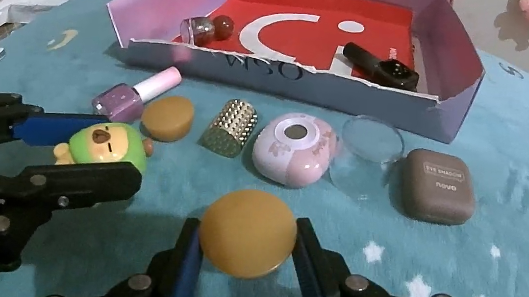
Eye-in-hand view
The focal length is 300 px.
Operator: So the gripper opens to 3.1 inches. Is the orange disc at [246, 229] narrow enough for it? Return a boolean.
Robot: true
Operator: Is a gripper opening of 4 inches wide enough to fit around the toy? Return a boolean.
Robot: true
Operator: The orange disc is the target. Which way does the grey-brown case at [437, 181] have to move in the image to reach it, right or left?
Robot: left
Operator: Relative to the toy, which way is the grey-brown case at [437, 181] in the photo: right or left?
Robot: right
Operator: To get to the toy, which way along the depth axis does the orange disc move, closer to the camera or farther from it?
Robot: farther
Operator: On screen, relative to the grey-brown case at [437, 181], is the orange disc up or down?
Robot: down
Operator: On screen, is the orange disc positioned down or up compared with the toy?
Robot: down
